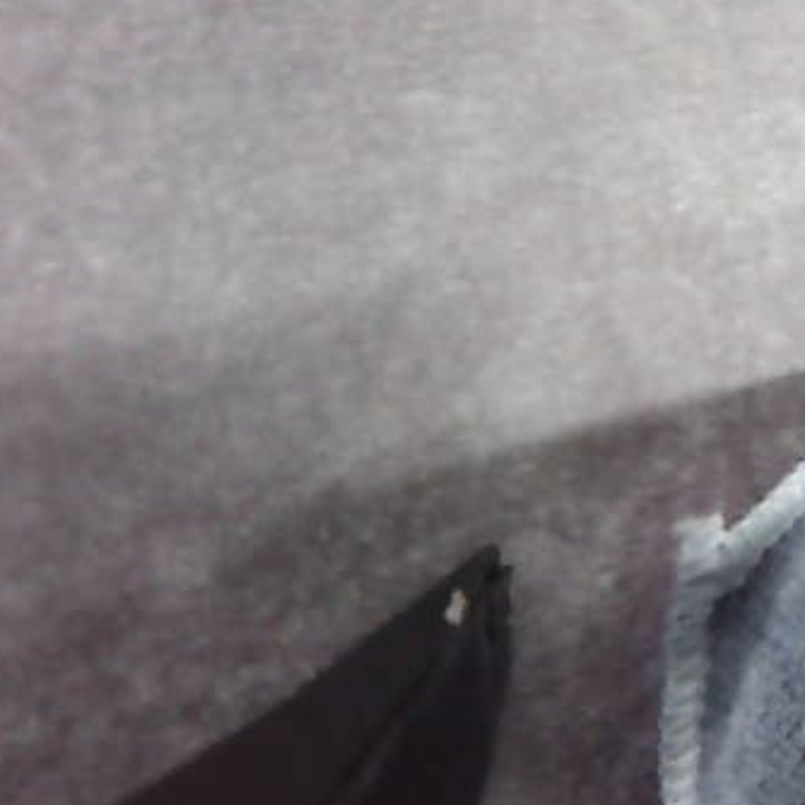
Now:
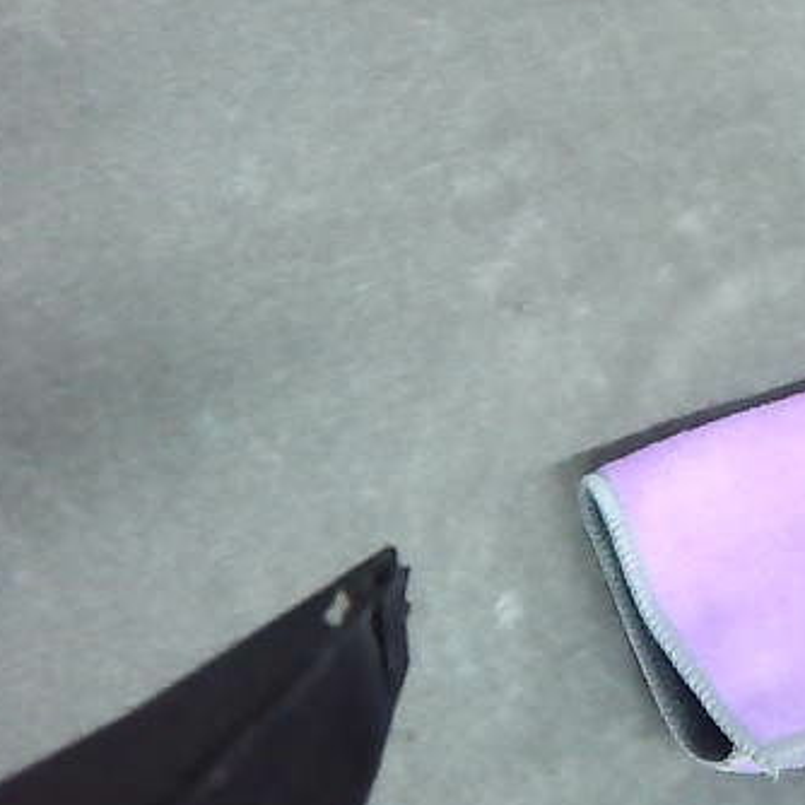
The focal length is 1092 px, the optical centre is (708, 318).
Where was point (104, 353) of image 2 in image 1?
out of view
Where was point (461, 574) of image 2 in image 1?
out of view
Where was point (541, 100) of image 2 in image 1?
[689, 333]
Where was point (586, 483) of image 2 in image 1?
out of view
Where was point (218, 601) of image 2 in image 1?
out of view
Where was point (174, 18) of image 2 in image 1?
out of view
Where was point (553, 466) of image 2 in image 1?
out of view
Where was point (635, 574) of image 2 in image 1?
out of view
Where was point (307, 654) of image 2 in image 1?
on the gripper
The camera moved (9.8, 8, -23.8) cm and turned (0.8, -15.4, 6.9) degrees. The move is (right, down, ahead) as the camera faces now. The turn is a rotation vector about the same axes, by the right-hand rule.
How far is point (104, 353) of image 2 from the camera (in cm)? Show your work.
In image 1: out of view, so can't triangulate
Depth by eye ~ 31.9 cm
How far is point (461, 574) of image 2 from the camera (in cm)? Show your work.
In image 1: out of view, so can't triangulate
Depth by eye ~ 33.3 cm
